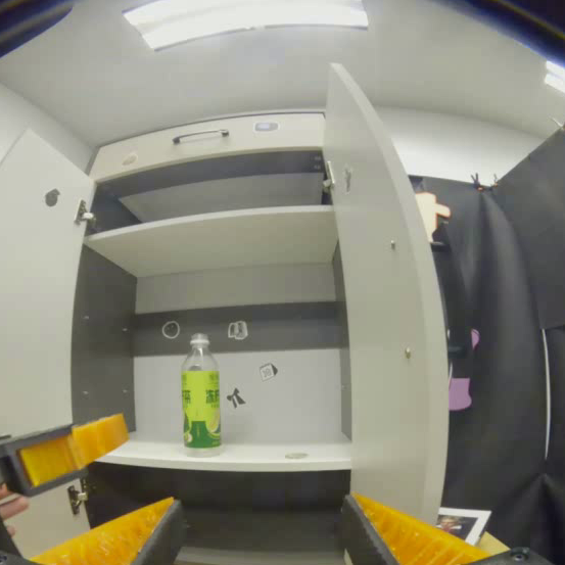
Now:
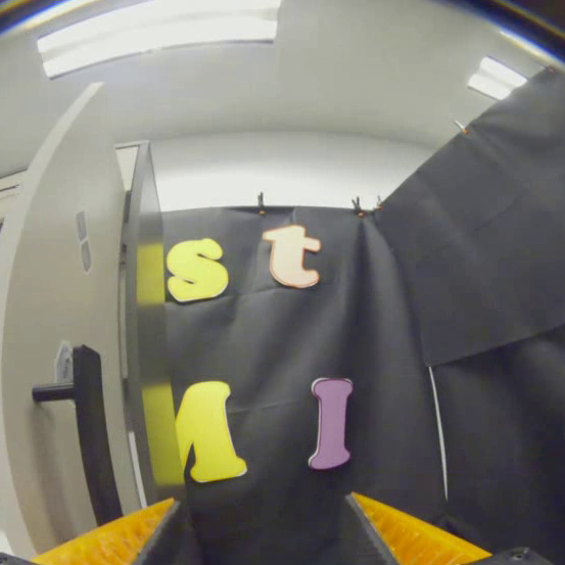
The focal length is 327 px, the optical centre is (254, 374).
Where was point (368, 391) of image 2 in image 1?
[491, 346]
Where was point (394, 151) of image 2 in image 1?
[503, 135]
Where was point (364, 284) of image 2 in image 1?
[488, 251]
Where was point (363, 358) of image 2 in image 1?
[487, 316]
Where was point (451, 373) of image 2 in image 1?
[561, 336]
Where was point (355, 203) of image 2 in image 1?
[474, 179]
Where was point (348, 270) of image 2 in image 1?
[475, 236]
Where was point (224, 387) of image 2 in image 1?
hidden
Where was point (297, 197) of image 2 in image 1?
[421, 168]
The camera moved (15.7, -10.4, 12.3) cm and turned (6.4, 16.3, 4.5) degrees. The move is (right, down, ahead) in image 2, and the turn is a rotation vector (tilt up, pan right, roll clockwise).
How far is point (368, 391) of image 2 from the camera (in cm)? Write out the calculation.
In image 1: (491, 346)
Lens distortion: too large to triangulate
Estimated depth ≈ 92.6 cm
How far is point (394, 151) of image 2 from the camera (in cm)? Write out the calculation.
In image 1: (503, 135)
Lens distortion: too large to triangulate
Estimated depth ≈ 126.3 cm
